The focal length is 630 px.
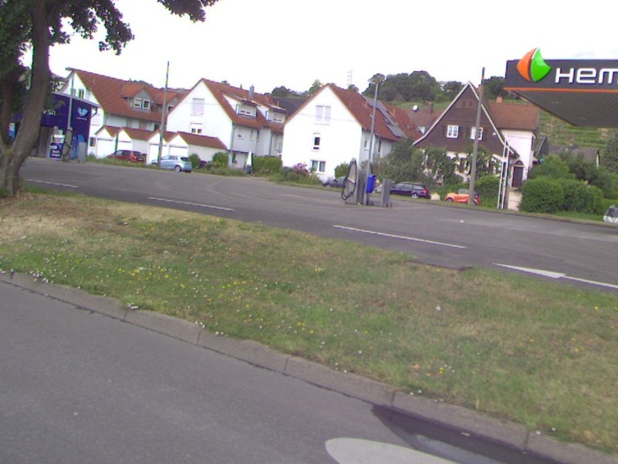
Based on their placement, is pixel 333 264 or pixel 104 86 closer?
pixel 333 264

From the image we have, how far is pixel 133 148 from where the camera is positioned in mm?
71805

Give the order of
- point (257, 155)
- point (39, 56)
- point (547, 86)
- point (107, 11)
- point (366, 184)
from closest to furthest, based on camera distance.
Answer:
point (39, 56) → point (107, 11) → point (547, 86) → point (366, 184) → point (257, 155)

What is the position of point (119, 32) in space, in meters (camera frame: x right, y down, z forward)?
(-4.30, -4.42, 14.96)

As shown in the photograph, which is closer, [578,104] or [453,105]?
[578,104]

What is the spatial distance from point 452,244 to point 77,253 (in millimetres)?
6512

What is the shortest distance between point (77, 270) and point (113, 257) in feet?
2.97

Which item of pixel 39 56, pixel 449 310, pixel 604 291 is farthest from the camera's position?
pixel 39 56

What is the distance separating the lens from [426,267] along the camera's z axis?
8170 millimetres

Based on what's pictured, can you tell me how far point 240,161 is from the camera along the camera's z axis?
73.3 meters

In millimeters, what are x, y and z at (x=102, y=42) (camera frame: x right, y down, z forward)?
(-4665, -4196, 15018)

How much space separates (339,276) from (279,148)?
70.9 meters

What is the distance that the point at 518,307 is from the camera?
686cm

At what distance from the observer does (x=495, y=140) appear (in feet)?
183

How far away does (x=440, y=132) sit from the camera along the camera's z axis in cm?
5797

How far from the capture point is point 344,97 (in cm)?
6439

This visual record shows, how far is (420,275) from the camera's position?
780cm

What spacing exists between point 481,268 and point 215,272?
3.56m

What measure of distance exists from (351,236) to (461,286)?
4640mm

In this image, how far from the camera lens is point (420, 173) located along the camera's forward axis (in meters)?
54.4

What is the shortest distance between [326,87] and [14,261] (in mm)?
58239

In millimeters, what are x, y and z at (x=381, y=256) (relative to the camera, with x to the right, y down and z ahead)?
(1066, 336, 8996)

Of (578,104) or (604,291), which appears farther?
(578,104)
